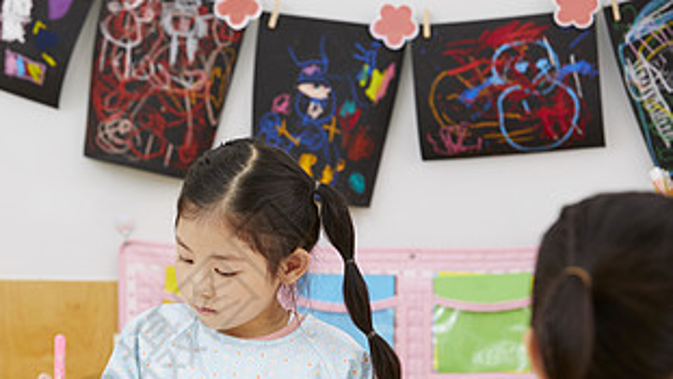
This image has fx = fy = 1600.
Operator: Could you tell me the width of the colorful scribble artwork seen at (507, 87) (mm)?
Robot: About 371 mm across.
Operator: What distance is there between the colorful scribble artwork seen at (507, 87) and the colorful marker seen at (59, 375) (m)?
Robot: My estimate is 1.373 m.
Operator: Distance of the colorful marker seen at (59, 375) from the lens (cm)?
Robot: Maybe 233.9 cm.
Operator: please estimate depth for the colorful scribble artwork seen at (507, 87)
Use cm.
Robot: Roughly 327.0 cm.
